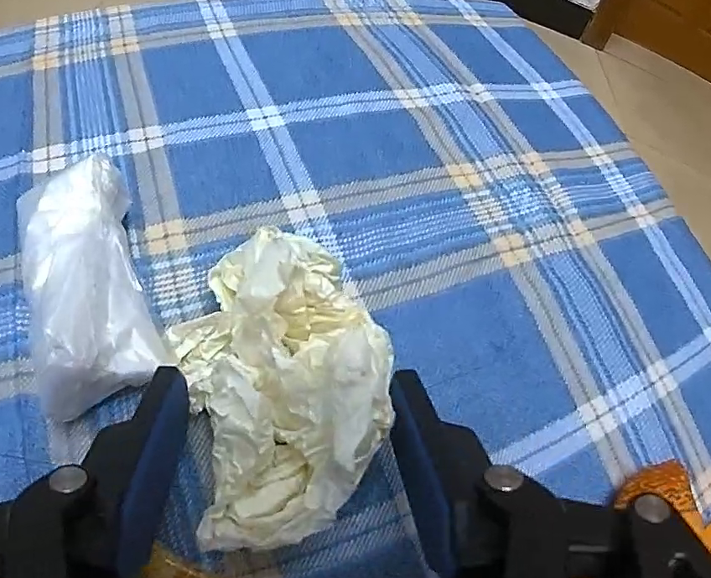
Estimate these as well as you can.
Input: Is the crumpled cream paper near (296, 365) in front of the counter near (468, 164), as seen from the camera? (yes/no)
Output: Yes
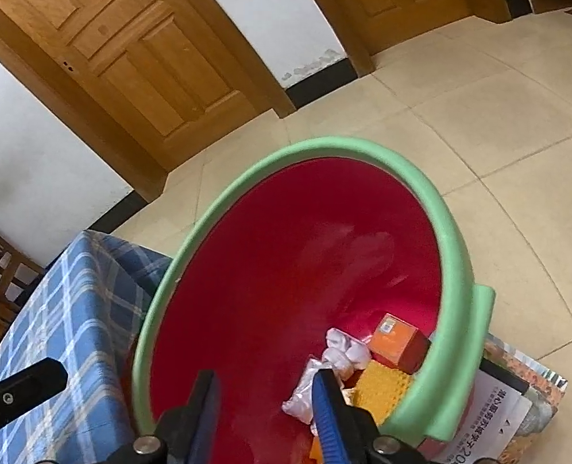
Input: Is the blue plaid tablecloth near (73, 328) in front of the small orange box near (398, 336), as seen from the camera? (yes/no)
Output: Yes
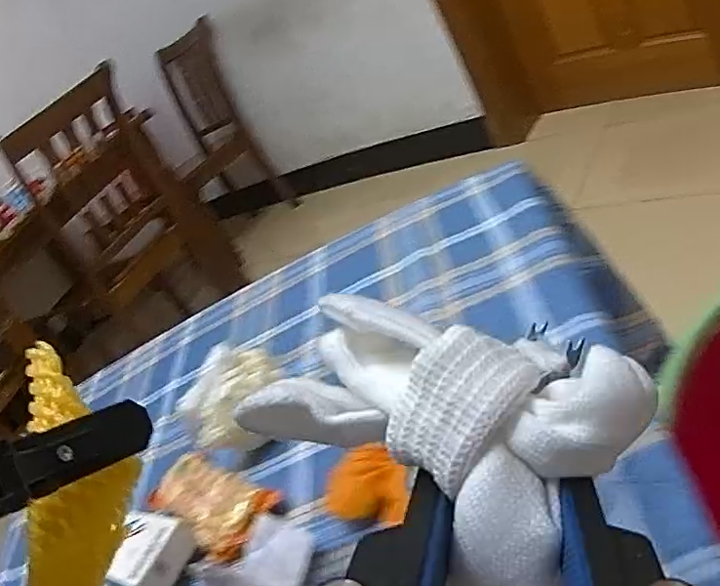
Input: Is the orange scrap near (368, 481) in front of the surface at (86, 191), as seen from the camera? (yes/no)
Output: Yes
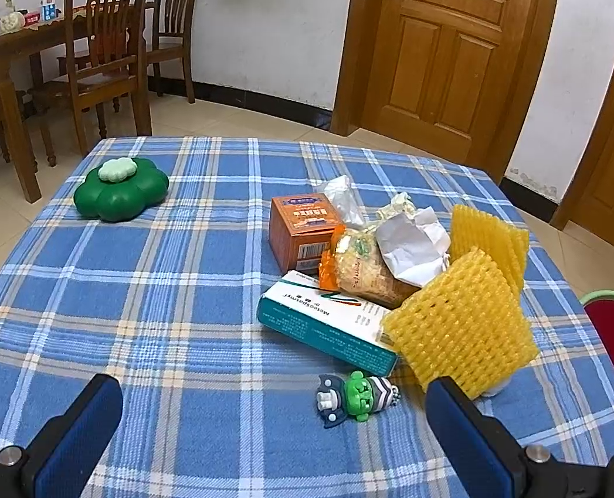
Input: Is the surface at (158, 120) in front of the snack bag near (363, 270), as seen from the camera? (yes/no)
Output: No
